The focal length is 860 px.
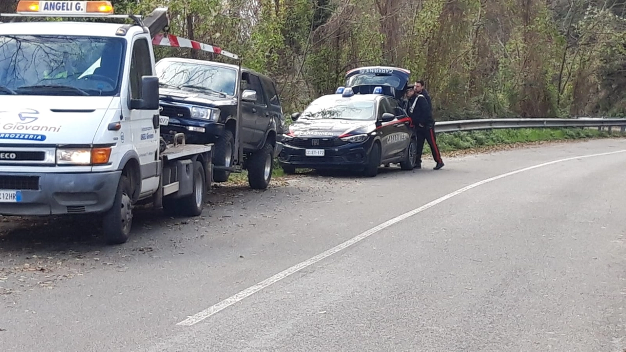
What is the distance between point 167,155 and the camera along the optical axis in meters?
10.4

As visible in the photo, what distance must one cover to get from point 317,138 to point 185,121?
196 inches

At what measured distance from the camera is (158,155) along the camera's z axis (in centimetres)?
1016

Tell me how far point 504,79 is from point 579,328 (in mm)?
30227

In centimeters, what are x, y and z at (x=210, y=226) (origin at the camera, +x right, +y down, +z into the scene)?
(-130, 63, 1081)

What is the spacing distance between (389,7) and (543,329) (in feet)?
74.8

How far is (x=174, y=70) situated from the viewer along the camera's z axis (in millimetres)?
13180

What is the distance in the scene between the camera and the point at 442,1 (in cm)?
2933

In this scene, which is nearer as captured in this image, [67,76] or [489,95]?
[67,76]

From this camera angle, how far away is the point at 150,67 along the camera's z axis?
10.1 m

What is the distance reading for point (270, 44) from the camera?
768 inches

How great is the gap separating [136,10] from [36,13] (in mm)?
7142

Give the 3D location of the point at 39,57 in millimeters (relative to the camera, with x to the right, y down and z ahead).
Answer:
(-2948, -1273, 9250)

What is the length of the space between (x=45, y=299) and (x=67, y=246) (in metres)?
2.21

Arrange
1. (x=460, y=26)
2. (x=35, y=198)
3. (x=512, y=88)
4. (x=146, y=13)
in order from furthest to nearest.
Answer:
(x=512, y=88) → (x=460, y=26) → (x=146, y=13) → (x=35, y=198)

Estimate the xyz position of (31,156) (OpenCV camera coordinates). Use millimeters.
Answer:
(-2725, -191, 8297)

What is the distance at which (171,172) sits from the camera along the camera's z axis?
1066 centimetres

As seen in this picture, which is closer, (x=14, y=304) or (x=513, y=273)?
(x=14, y=304)

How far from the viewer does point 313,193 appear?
566 inches

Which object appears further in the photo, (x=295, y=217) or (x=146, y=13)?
(x=146, y=13)

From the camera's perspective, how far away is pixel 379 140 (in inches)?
688

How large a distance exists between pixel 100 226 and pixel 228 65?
164 inches

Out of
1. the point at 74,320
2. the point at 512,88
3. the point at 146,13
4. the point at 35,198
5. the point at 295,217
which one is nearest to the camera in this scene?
the point at 74,320
